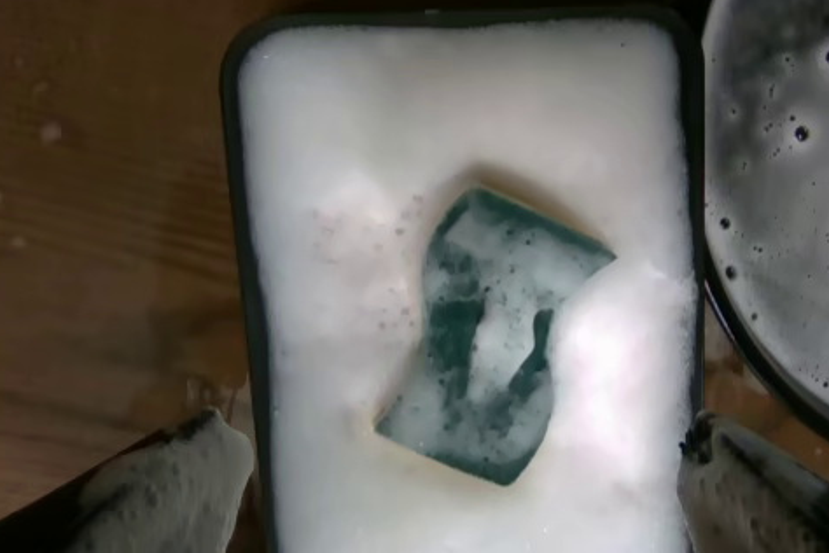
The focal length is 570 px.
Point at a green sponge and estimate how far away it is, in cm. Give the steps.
Pixel: (492, 329)
Opposite edges: (439, 459), (536, 212)
Size in the image = sqrt((536 - 439)^2 + (459 - 212)^2) = 265 px
Actual size ≈ 11.5 cm
Distance from the camera = focal length * actual size / size in the image = 570 * 11.5 / 265 = 24.7 cm
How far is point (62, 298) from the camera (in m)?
0.258
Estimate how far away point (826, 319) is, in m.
0.275
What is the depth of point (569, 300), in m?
0.241
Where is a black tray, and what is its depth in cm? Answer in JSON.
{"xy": [471, 98], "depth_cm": 23.2}
